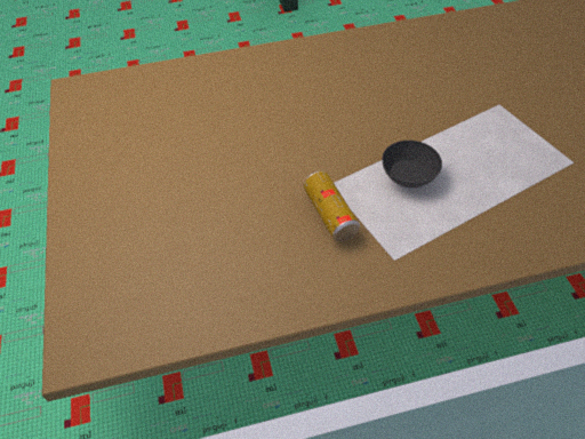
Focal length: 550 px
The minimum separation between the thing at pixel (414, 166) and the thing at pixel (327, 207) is 9.8 cm.
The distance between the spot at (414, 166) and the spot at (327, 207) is 22.3 cm.
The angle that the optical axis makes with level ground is 52 deg.
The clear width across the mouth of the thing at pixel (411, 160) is 10.9 cm.
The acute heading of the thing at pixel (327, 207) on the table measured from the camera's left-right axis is 67 deg.
